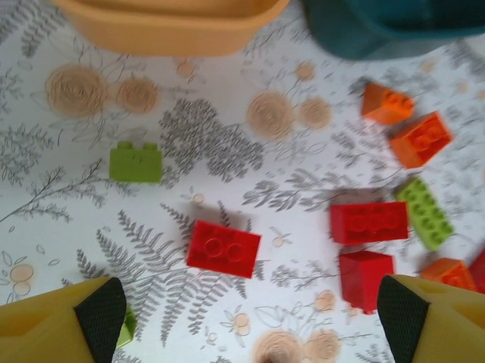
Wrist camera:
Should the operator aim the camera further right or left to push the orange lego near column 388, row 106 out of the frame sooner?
left
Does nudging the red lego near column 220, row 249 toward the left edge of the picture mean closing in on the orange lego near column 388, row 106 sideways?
no
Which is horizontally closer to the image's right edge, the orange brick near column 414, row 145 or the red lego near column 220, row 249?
the orange brick
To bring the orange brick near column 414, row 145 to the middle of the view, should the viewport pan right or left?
right
